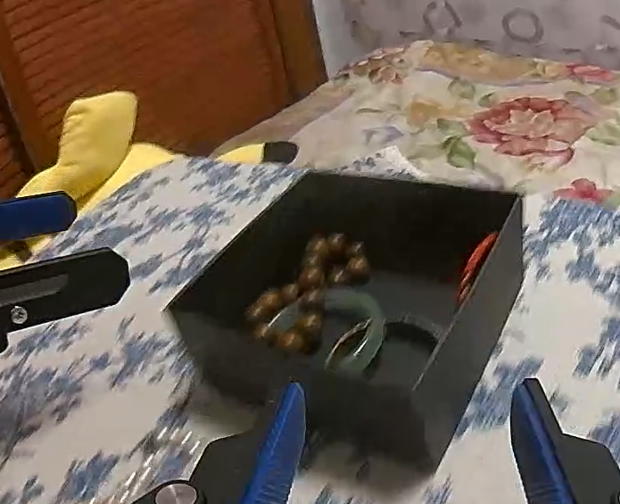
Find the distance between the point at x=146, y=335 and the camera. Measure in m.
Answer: Approximately 0.330 m.
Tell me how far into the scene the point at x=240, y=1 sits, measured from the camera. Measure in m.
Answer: 1.247 m or so.
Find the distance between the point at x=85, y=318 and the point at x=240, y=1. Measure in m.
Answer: The distance is about 1.100 m.
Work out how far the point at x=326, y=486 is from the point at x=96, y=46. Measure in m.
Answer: Just about 0.979 m.
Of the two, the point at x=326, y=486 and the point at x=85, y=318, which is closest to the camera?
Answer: Closer: the point at x=326, y=486
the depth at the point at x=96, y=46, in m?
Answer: 0.952 m, roughly.
